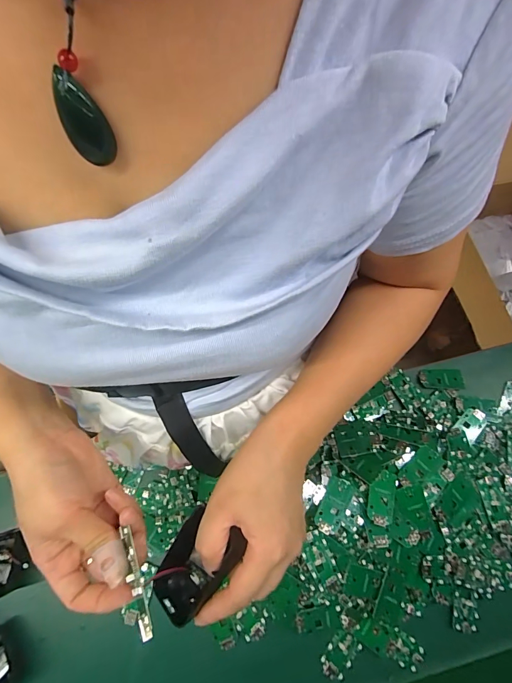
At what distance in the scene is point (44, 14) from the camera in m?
0.110

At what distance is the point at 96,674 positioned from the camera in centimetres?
41.7

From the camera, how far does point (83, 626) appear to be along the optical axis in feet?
1.417

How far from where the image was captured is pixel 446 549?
0.432 m

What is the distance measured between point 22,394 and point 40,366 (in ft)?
0.317

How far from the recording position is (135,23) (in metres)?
0.114

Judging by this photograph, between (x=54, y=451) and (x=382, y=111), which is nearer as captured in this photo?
(x=382, y=111)

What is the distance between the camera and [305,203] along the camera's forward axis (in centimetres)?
15.6

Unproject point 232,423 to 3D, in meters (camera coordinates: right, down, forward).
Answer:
(-0.021, 0.073, 0.321)

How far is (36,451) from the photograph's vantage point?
0.243 meters

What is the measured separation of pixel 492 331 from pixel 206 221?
1016mm

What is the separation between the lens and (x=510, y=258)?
114.0 cm

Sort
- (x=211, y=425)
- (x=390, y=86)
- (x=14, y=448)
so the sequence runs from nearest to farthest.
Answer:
(x=390, y=86), (x=14, y=448), (x=211, y=425)

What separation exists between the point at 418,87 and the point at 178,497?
1.553ft

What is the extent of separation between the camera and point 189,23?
11.8cm

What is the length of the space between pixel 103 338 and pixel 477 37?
0.662 feet

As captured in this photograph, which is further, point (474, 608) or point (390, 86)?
point (474, 608)

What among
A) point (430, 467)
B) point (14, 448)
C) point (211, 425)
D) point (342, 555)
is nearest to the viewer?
point (14, 448)

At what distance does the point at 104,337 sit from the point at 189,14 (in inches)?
5.35

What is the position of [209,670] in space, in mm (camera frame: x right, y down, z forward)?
(-54, 385, 422)

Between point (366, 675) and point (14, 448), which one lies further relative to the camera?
point (366, 675)

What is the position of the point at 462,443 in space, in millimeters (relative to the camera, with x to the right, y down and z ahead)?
(271, 134, 472)

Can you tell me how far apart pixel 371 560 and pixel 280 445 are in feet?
0.884
